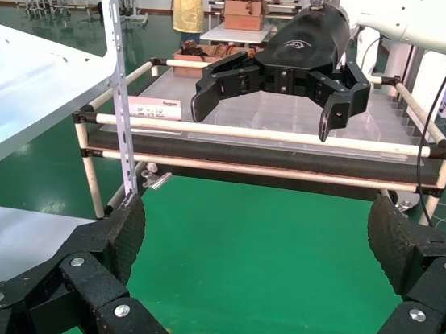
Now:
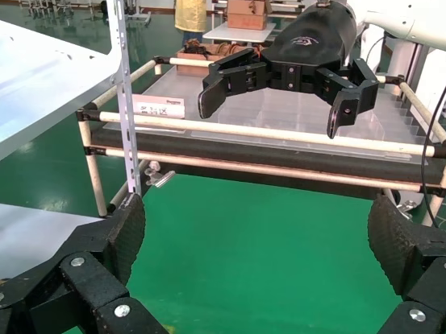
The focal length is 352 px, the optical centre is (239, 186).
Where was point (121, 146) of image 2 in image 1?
[117, 148]
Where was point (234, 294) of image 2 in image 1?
[230, 296]
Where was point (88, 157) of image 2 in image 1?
[85, 159]
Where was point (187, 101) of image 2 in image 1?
[184, 103]
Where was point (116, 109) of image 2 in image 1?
[112, 111]
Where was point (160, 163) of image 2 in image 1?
[157, 165]
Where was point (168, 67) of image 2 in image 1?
[164, 68]
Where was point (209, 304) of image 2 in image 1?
[205, 306]
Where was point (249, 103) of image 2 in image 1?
[246, 104]
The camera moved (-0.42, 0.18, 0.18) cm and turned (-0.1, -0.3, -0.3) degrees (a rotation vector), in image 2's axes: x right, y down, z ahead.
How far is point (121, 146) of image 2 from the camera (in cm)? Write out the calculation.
In image 1: (117, 148)
Lens distortion: small
Without the rotation = (117, 148) rotated by (0.1, 0.3, 0.3) degrees = (119, 147)
Parallax in x = 119 - 121 = -2 px, too small to triangulate
Estimated depth ≈ 106.2 cm
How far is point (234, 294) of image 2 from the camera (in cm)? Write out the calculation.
In image 1: (230, 296)
Lens distortion: small
Without the rotation = (230, 296) rotated by (0.1, 0.3, 0.3) degrees = (231, 295)
Parallax in x = 231 - 234 = -3 px, too small to triangulate
Estimated depth ≈ 57.0 cm
